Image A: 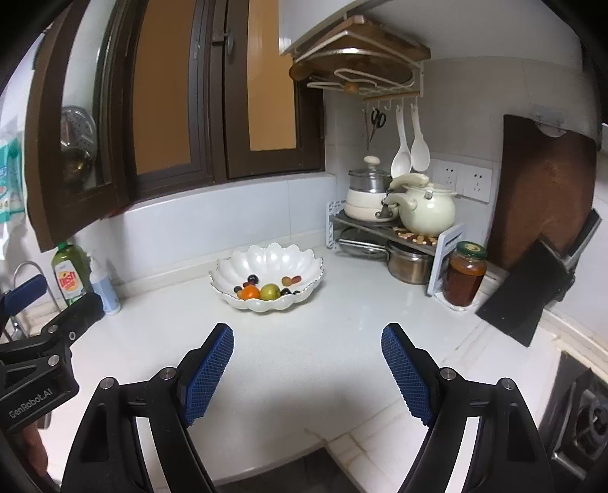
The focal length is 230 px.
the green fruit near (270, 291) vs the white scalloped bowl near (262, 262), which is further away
the white scalloped bowl
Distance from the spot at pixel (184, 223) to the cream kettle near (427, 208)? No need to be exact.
65 cm
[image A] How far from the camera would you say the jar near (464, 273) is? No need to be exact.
45 cm
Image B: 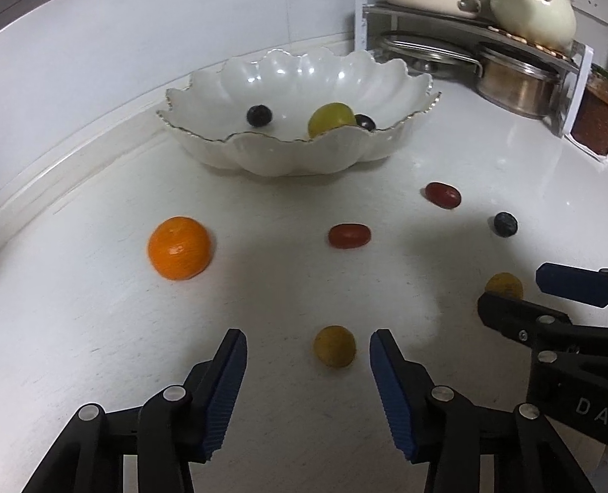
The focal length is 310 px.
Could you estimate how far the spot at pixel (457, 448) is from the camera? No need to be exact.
5 cm
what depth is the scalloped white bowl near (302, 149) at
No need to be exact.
20 cm
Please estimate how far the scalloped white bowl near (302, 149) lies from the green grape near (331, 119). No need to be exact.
7 cm
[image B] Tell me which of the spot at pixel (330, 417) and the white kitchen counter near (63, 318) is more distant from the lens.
the white kitchen counter near (63, 318)
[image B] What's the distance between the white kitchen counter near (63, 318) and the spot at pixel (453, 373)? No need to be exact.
28 cm
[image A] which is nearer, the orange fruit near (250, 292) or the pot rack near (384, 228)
the orange fruit
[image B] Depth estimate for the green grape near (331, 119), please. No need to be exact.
25 cm
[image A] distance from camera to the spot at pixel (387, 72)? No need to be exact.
42 cm
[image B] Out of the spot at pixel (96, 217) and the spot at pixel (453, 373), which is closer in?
the spot at pixel (453, 373)
